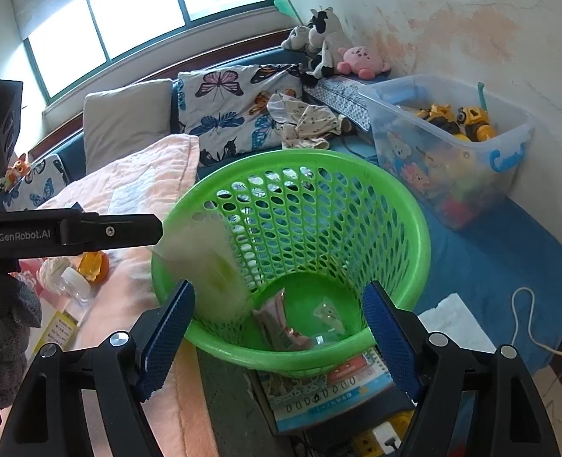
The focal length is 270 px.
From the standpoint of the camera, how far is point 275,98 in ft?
3.517

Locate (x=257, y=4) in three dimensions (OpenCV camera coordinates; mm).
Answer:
(-178, -1714, 1542)

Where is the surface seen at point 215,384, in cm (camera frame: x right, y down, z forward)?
(-5.8, 14.1, 20.8)

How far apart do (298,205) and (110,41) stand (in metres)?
2.185

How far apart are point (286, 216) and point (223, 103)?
0.916 meters

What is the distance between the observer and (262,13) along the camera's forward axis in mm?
1506

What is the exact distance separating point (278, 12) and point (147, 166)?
1813mm

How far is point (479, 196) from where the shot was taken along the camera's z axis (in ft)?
1.599

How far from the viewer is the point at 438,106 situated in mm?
520

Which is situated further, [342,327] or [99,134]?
[99,134]

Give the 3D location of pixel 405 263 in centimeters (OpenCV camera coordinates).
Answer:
(11.9, 3.5, 23.7)

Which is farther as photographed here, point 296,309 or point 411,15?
point 411,15

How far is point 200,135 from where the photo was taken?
111.0 cm

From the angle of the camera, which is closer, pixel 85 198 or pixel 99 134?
pixel 85 198

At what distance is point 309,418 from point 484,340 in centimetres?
33.9

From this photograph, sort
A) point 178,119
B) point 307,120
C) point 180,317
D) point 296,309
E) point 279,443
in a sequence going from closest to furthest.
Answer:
point 180,317 < point 279,443 < point 296,309 < point 307,120 < point 178,119

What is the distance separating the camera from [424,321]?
1.406 ft

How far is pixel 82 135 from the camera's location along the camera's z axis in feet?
3.601

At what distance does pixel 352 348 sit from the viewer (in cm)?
16.7

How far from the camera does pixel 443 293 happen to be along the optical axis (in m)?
0.456

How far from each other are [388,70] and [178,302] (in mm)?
1138

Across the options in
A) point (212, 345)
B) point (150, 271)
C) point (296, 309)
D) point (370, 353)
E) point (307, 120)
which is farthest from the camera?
point (307, 120)

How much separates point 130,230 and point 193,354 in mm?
122
